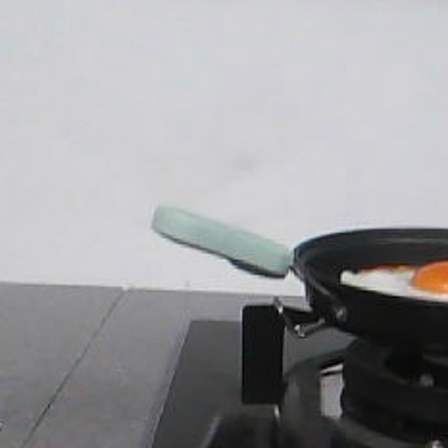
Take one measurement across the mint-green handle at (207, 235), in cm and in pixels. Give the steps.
Physical size: about 6.2 cm
Endpoints: (155, 216), (288, 265)
Size in pixels = sqrt((288 - 155)^2 + (265 - 216)^2) = 142 px
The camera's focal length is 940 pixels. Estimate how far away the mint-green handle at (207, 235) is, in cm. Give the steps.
Distance = focal length * physical size / size in pixels = 940 * 6.2 / 142 = 41.0 cm
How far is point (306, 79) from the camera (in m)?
0.718
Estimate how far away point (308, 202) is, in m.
0.741
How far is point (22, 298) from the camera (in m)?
0.714
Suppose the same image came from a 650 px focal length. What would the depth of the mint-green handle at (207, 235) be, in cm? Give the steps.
Distance = focal length * physical size / size in pixels = 650 * 6.2 / 142 = 28.4 cm
